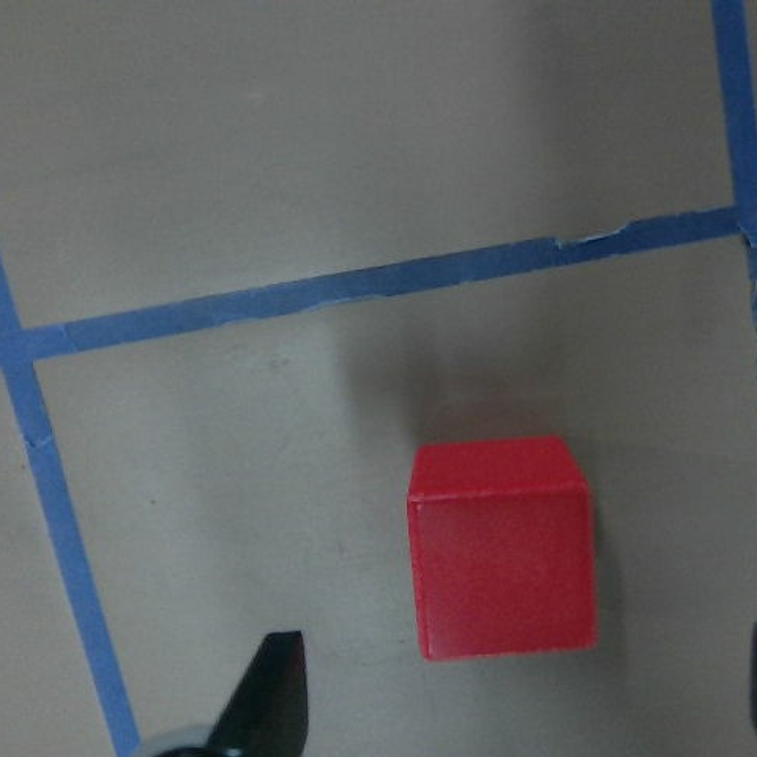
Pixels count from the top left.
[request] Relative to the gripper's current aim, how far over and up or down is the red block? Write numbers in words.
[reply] one centimetre to the left, three centimetres up
